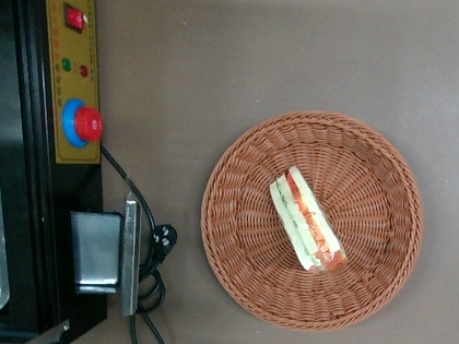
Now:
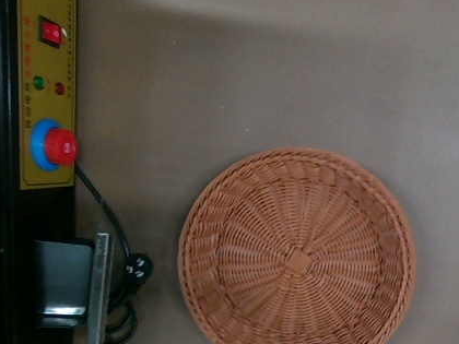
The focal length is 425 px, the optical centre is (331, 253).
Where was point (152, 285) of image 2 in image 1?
[177, 253]
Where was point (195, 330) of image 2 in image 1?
[219, 294]
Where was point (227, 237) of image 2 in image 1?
[245, 203]
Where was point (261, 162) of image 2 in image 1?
[273, 126]
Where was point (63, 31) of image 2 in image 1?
[85, 17]
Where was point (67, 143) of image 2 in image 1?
[94, 120]
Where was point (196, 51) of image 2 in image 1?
[205, 30]
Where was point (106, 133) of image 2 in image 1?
[127, 113]
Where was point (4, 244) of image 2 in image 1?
[45, 213]
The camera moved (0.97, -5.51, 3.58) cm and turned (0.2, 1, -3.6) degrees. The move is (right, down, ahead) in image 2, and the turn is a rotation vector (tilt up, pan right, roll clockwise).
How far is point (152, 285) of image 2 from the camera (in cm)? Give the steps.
Same point in image 1: (177, 253)
Lens distortion: small
Corrected for the turn = (177, 253) rotated by (-0.2, -1, 3.6) degrees = (169, 245)
Parallax in y = 245 - 285 = -40 px
Pixels from centre = 245 - 253 = -8 px
Depth = (focal length * move down - pixels from centre * move ahead) / parallax = (425 * (-5.51) - (-8) * 3.58) / (-40) = (-2341.75 - (-28.64)) / (-40) = -2313.11 / (-40) = 57.8 cm
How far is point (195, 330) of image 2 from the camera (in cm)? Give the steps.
Same point in image 1: (219, 294)
Lens distortion: small
Corrected for the turn = (219, 294) rotated by (-0.2, -1, 3.6) degrees = (209, 288)
Parallax in y = 288 - 330 = -42 px
Pixels from centre = 288 - 253 = 35 px
Depth = (focal length * move down - pixels from centre * move ahead) / parallax = (425 * (-5.51) - 35 * 3.58) / (-42) = (-2341.75 - 125.3) / (-42) = -2467.05 / (-42) = 58.7 cm
